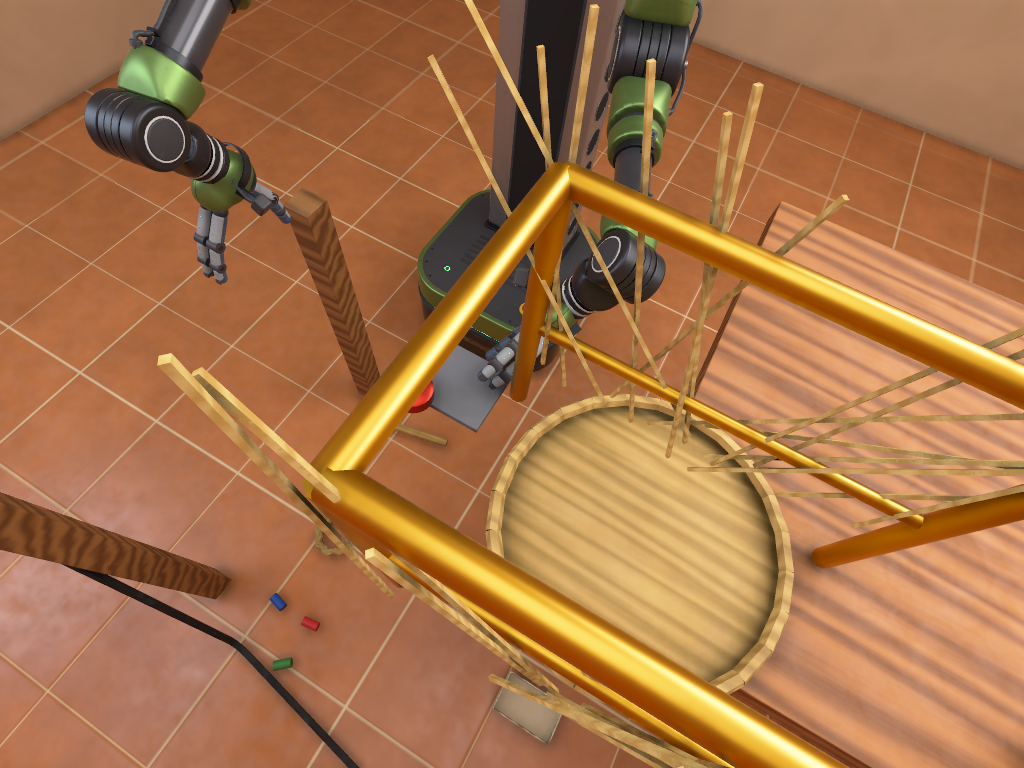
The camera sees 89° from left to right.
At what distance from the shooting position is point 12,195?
1841 mm

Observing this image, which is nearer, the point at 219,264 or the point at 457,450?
the point at 219,264

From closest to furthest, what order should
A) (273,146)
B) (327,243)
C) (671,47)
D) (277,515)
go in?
(671,47) → (327,243) → (277,515) → (273,146)

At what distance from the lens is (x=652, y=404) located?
69.8 centimetres

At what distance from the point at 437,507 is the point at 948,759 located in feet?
3.667

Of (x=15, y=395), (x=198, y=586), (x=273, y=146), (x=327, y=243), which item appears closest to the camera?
(x=327, y=243)

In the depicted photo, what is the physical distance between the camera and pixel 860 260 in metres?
0.913

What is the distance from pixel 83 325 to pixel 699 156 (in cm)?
235.2

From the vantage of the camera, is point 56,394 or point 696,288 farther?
point 696,288

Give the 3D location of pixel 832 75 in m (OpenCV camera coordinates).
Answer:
(1.500, -1.444, 2.448)

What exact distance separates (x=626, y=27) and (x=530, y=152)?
0.619 m

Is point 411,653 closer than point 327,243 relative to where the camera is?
No

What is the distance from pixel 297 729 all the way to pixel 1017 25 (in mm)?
3382

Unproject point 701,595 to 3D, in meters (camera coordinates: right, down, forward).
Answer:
(0.220, 0.245, 0.606)

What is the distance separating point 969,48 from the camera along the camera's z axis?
2.144m

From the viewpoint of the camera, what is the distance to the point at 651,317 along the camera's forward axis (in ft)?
5.956

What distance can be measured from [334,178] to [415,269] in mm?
543

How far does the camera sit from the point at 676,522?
644 mm

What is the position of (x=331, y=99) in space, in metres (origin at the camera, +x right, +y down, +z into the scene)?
(-0.763, -1.203, 2.212)

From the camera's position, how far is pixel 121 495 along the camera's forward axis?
4.599 ft

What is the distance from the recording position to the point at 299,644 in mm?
1274

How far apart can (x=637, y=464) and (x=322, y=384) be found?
46.81 inches

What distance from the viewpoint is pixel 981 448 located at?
0.758m
